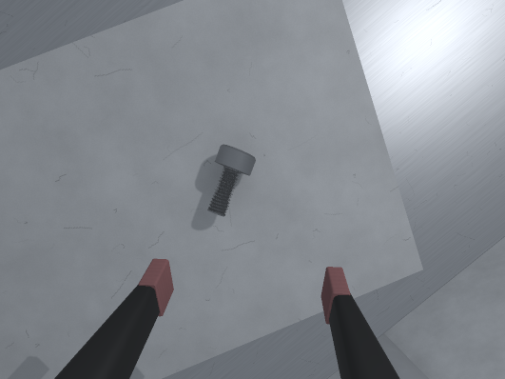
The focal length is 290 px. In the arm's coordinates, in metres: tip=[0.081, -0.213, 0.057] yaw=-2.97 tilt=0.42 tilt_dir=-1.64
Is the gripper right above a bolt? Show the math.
Bolt: pixel (233, 167)
Going straight down, the gripper lands at: (242, 230)
Gap right in the picture: about -0.009 m
Gap up in the picture: about 0.053 m
Picture right, in the arm's axes = (cos(yaw), sin(yaw)) = (cos(-2.97), sin(-2.97)) = (-0.985, -0.171)
Picture up, in the arm's axes = (-sin(yaw), cos(yaw)) = (0.171, -0.985)
Move = gap right * picture right + gap up * picture up = -0.009 * (-0.985, -0.171) + 0.053 * (0.171, -0.985) = (0.018, -0.051) m
New position = tip + move = (0.081, -0.213) + (0.018, -0.051) = (0.099, -0.264) m
Length of the move = sqrt(0.018^2 + (-0.051)^2) = 0.054 m
Lined up (within 0.02 m)? 0.054 >= 0.02, so no
